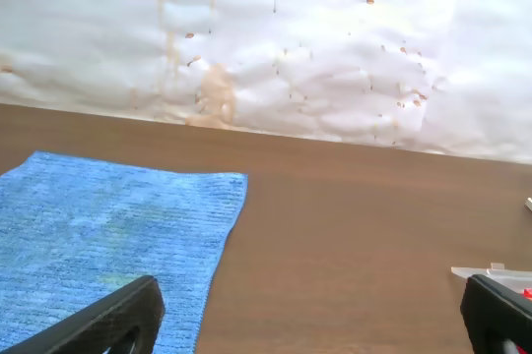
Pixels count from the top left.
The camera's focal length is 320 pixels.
How far off is the blue cloth at x=104, y=222 from the hand's fingertips? Answer in centimeters. 33 centimetres
